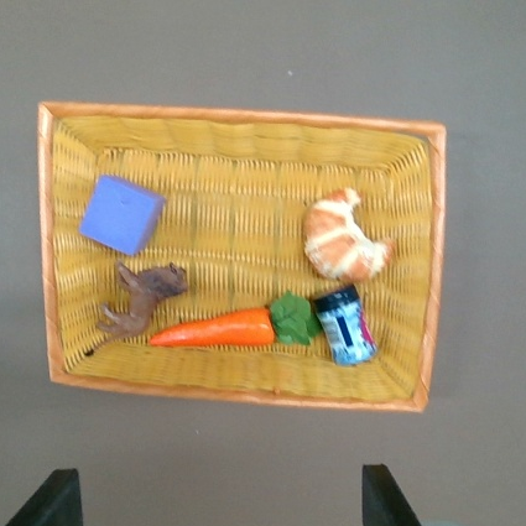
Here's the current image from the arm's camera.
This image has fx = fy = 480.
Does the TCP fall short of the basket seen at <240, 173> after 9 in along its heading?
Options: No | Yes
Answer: Yes
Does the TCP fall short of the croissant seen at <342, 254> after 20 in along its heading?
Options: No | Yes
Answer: No
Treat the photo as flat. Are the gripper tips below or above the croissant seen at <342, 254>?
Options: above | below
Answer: below
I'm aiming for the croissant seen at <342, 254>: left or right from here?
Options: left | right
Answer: right
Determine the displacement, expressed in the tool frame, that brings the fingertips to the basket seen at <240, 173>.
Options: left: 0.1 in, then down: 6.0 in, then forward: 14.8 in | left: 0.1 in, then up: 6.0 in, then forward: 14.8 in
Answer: left: 0.1 in, then up: 6.0 in, then forward: 14.8 in
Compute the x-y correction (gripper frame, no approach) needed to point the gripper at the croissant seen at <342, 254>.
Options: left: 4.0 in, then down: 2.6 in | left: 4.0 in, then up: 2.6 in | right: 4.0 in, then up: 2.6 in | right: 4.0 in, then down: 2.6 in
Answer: right: 4.0 in, then up: 2.6 in
